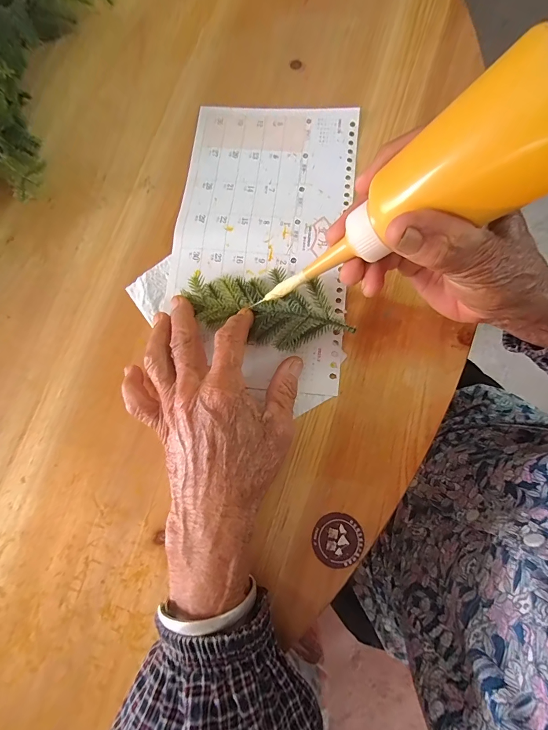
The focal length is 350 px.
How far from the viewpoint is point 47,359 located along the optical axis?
0.282m

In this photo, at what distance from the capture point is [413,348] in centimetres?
25.6

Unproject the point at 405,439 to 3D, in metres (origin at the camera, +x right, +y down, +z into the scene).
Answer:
(0.094, 0.054, 0.239)

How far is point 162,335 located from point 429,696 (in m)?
0.310

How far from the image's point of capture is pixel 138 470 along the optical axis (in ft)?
0.835

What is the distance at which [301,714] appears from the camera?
185 millimetres

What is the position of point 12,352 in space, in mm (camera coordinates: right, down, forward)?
(-203, -8, 285)

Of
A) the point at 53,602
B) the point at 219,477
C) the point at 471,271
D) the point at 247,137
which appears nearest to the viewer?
the point at 471,271

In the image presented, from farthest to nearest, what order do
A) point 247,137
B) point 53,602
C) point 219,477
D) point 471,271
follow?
point 247,137 > point 53,602 > point 219,477 > point 471,271

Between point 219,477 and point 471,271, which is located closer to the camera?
point 471,271

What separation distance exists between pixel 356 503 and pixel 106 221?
0.984 ft

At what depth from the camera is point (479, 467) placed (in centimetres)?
31.9

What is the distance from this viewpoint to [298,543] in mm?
230

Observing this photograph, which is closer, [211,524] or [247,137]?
[211,524]

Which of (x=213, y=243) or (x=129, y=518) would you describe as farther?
(x=213, y=243)

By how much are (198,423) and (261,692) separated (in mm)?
147

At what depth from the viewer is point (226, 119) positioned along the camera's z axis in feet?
1.052

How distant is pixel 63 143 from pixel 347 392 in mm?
336

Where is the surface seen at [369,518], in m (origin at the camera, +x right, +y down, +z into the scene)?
(0.065, 0.105, 0.227)

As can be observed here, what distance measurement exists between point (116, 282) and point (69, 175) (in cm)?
11.3

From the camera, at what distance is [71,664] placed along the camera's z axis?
0.734 ft

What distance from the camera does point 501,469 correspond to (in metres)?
0.291
